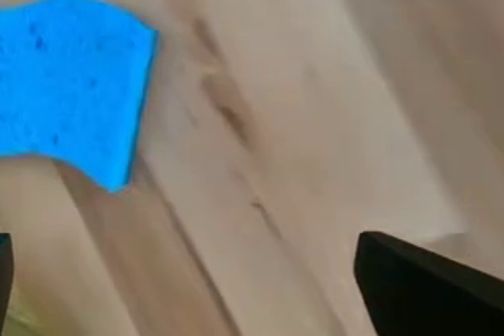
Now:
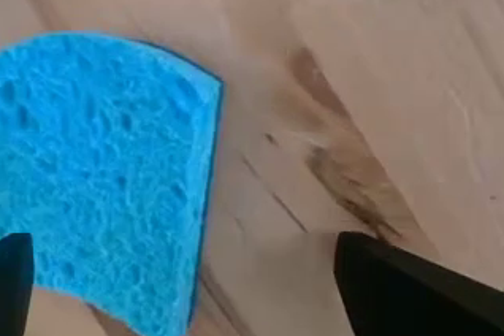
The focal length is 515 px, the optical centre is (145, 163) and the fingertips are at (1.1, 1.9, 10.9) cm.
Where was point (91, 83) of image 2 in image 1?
[82, 26]
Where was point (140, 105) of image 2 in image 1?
[110, 39]
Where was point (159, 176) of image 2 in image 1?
[116, 83]
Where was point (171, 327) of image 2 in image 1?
[114, 178]
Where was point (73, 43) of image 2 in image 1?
[75, 3]
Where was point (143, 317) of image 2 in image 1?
[96, 170]
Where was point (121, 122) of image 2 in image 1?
[97, 48]
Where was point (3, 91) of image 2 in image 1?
[29, 28]
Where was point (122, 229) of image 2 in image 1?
[92, 114]
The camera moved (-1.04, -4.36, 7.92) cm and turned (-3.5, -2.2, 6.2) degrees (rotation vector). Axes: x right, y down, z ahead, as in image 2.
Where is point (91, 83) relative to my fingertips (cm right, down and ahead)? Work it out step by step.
Same point in image 1: (82, 26)
Lens distortion: small
With the camera's turn undone = (82, 26) rotated by (3.5, 2.2, -6.2) degrees = (85, -1)
Parallax in y = -1 − 83 = -84 px
Pixels from centre = -1 − 163 = -164 px
Depth = (focal length × move down − pixels from centre × move ahead) / parallax = (515 × (-4.36) − (-164) × 7.92) / (-84) = (-2245.4 − (-1298.88)) / (-84) = -946.52 / (-84) = 11.3 cm
Right of the camera = (x − centre x) × depth / focal length = (91 − 145) × 11.3 / 515 = -1.2 cm
Down from the camera = (y − centre y) × depth / focal length = (83 − 163) × 11.3 / 515 = -1.8 cm
From the fingertips = (right, down, depth) − fingertips = (-1.2, -1.8, 11.3) − (1.1, 1.9, 10.9) = (-2.3, -3.7, 0.4) cm
Would closing now pinch that exact spot? no
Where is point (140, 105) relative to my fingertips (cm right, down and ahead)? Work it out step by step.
Same point in image 1: (110, 39)
Lens distortion: small
With the camera's turn undone = (110, 39) rotated by (3.5, 2.2, -6.2) degrees = (114, 9)
Parallax in y = 9 − 105 = -96 px
Pixels from centre = 9 − 163 = -154 px
Depth = (focal length × move down − pixels from centre × move ahead) / parallax = (515 × (-4.36) − (-154) × 7.92) / (-96) = (-2245.4 − (-1219.68)) / (-96) = -1025.72 / (-96) = 10.7 cm
Right of the camera = (x − centre x) × depth / focal length = (140 − 145) × 10.7 / 515 = -0.1 cm
Down from the camera = (y − centre y) × depth / focal length = (105 − 163) × 10.7 / 515 = -1.2 cm
From the fingertips = (right, down, depth) − fingertips = (-0.1, -1.2, 10.7) − (1.1, 1.9, 10.9) = (-1.2, -3.1, -0.2) cm
Would closing now pinch that exact spot? no
